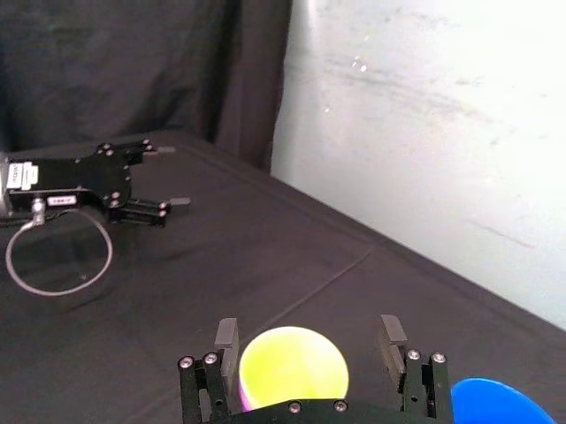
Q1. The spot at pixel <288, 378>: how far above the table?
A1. 6.3cm.

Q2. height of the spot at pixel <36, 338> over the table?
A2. 0.0cm.

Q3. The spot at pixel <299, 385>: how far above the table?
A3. 6.1cm.

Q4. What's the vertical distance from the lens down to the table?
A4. 27.5cm.

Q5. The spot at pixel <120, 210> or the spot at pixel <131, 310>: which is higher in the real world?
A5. The spot at pixel <120, 210>.

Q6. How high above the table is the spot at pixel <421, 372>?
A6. 16.3cm.

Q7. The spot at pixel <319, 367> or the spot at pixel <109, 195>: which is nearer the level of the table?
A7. The spot at pixel <319, 367>.

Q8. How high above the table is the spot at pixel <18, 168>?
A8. 13.3cm.

